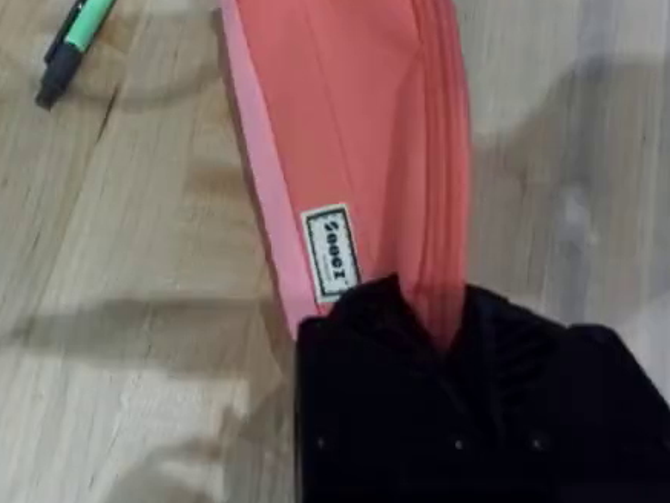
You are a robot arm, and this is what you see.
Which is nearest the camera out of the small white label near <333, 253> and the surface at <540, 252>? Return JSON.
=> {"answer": "small white label near <333, 253>"}
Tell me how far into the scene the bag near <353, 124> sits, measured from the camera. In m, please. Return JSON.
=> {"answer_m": 0.205}
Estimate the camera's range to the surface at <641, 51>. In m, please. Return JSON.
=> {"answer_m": 0.329}
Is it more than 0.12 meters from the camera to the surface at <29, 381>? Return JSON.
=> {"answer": true}
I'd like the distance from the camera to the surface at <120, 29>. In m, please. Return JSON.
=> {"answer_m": 0.272}
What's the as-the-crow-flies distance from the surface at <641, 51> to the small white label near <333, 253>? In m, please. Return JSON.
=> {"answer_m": 0.237}
